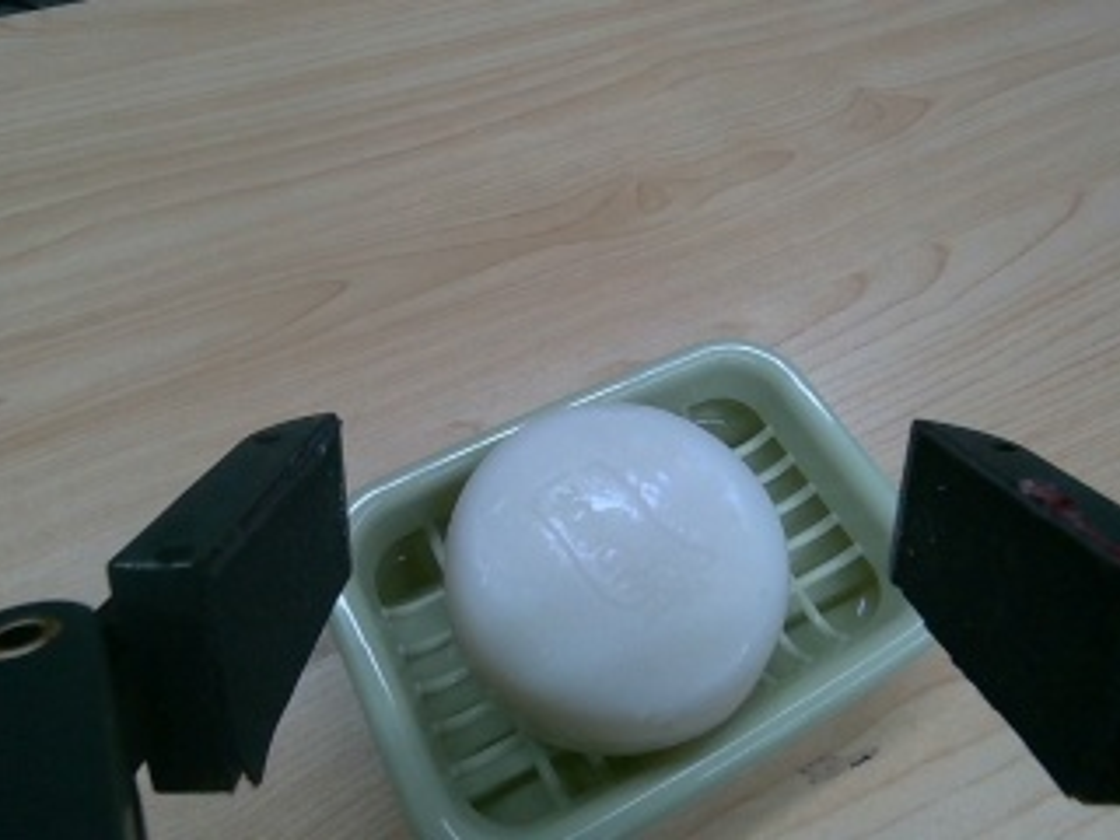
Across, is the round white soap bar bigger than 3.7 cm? yes
